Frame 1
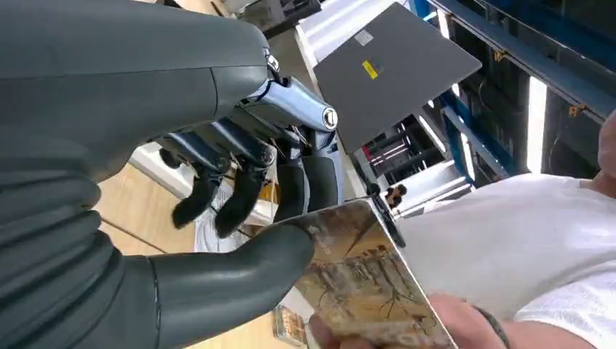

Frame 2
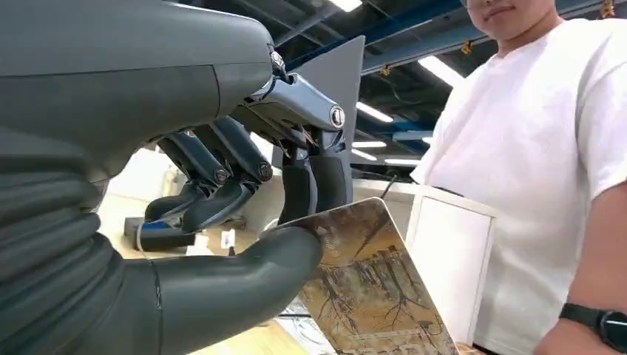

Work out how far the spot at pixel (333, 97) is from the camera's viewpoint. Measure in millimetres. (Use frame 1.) 641 millimeters
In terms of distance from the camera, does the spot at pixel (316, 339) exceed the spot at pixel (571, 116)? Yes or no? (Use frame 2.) no
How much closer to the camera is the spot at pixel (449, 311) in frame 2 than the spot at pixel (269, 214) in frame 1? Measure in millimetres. 96 millimeters
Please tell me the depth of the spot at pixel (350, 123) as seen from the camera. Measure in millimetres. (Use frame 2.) 567 millimeters
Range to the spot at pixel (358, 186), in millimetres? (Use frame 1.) 539 millimeters
